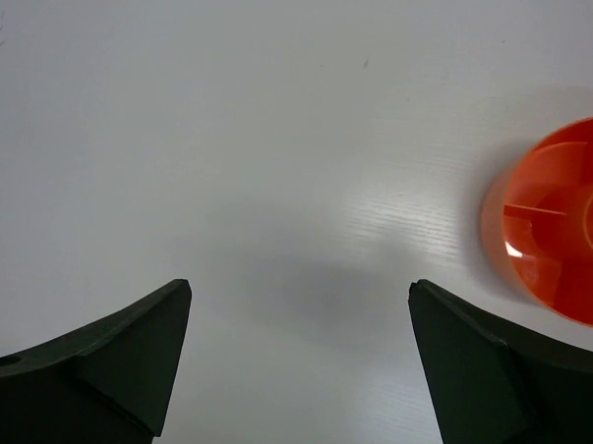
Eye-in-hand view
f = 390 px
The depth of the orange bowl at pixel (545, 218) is 296 mm.
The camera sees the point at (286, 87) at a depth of 414 mm.
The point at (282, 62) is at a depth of 417 mm.
